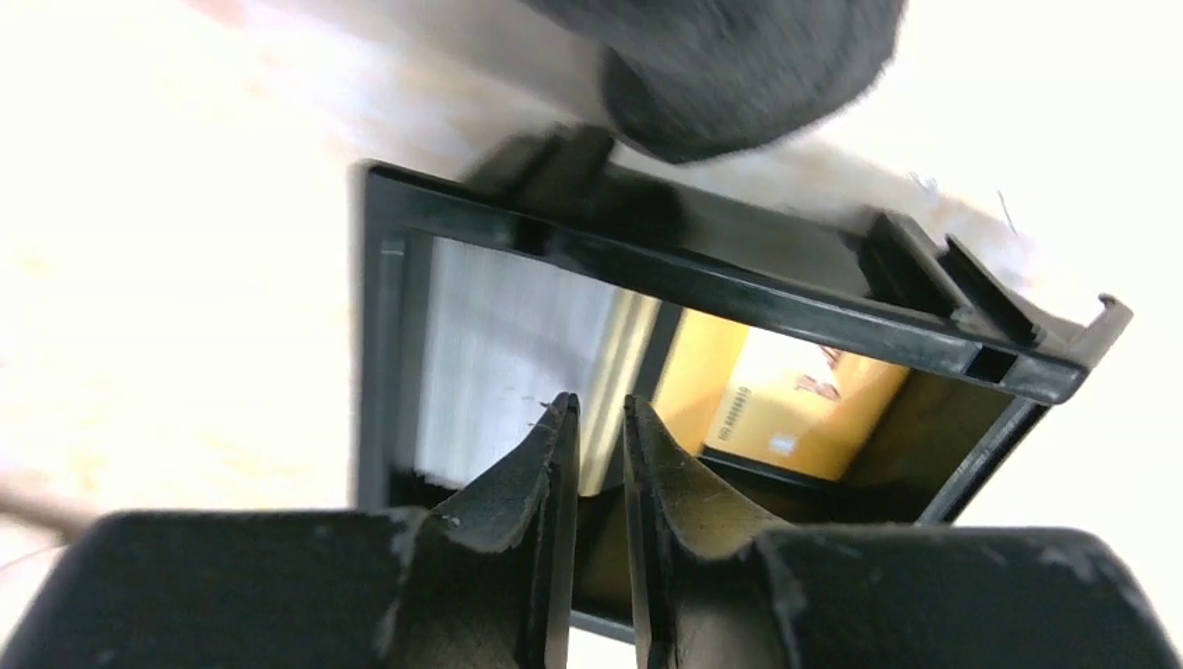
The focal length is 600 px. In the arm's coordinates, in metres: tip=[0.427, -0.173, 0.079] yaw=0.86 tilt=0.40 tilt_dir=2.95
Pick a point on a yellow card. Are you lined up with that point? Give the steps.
Yellow card: at (795, 404)
Where the gripper would land: (610, 386)
Offset right in the image ≈ 0.056 m
Offset up in the image ≈ -0.036 m
Image right, in the arm's axes = (cos(yaw), sin(yaw)) = (cos(0.86), sin(0.86)) = (0.652, 0.758)
Image up, in the arm's axes = (-sin(yaw), cos(yaw)) = (-0.758, 0.652)
Move = offset right × image right + offset up × image up = 0.056 × (0.652, 0.758) + (-0.036) × (-0.758, 0.652) = (0.064, 0.019) m
Goal = tip + move = (0.427, -0.173) + (0.064, 0.019) = (0.491, -0.154) m
Length of the move = √(0.064² + 0.019²) = 0.067 m
Lined up (within 0.02 m)? 0.067 ≥ 0.02, so no
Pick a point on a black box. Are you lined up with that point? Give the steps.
Black box: at (726, 287)
Where the gripper would land: (610, 386)
Offset right in the image ≈ 0.026 m
Offset up in the image ≈ 0.043 m
Image right, in the arm's axes = (cos(yaw), sin(yaw)) = (cos(0.86), sin(0.86)) = (0.652, 0.758)
Image up, in the arm's axes = (-sin(yaw), cos(yaw)) = (-0.758, 0.652)
Move = offset right × image right + offset up × image up = 0.026 × (0.652, 0.758) + 0.043 × (-0.758, 0.652) = (-0.016, 0.048) m
Goal = tip + move = (0.427, -0.173) + (-0.016, 0.048) = (0.411, -0.125) m
Length of the move = √((-0.016)² + 0.048²) = 0.051 m
Lined up (within 0.02 m)? 0.051 ≥ 0.02, so no
